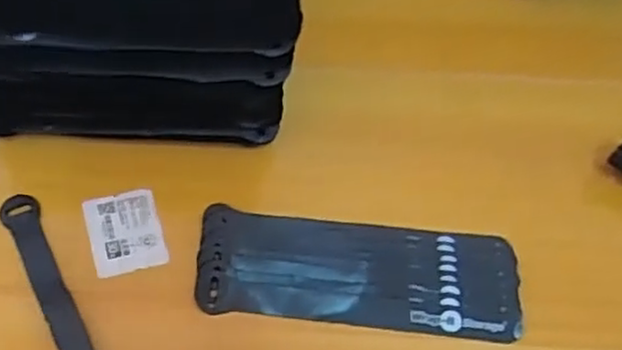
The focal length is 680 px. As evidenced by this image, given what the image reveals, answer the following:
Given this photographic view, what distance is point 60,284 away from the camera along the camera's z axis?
414 millimetres

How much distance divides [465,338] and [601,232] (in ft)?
0.42

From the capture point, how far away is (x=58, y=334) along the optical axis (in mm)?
388

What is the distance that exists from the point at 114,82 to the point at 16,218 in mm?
114

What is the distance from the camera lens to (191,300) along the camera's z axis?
42.9 centimetres

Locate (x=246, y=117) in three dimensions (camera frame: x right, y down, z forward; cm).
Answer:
(-4.5, -3.8, 47.0)

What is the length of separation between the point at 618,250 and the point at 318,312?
0.675ft

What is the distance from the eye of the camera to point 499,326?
45.3 centimetres

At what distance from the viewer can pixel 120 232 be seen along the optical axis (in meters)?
0.45

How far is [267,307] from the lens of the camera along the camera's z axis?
43.6 cm

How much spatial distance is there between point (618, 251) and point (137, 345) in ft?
1.06

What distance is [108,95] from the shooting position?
440 millimetres

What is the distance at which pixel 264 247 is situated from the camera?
450 millimetres

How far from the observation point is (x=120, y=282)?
0.43 metres

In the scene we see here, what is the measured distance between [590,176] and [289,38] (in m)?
0.24

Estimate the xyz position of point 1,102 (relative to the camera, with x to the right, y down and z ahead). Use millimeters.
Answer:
(-201, -49, 422)

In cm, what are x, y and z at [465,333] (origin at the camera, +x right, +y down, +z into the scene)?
(9.2, 9.9, 45.1)

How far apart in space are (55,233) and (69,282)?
4.1 centimetres
